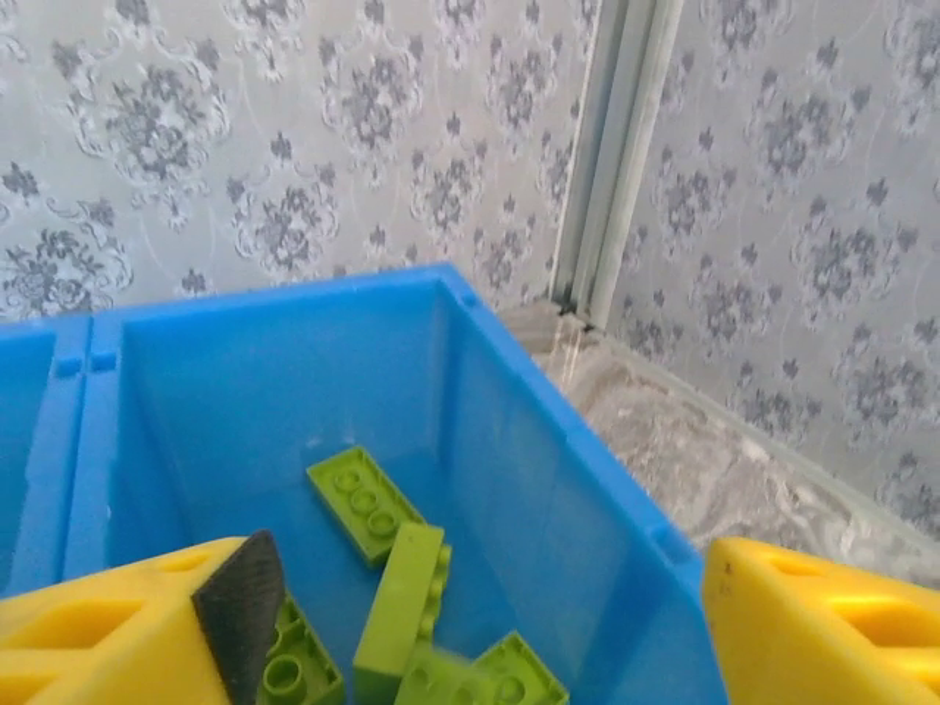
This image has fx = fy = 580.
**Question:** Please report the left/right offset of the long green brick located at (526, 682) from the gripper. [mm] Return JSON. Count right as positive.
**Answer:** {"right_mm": 16}

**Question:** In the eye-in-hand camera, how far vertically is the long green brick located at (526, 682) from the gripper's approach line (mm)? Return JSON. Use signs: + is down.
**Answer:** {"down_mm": 131}

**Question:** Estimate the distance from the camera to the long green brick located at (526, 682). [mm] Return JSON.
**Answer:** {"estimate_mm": 214}

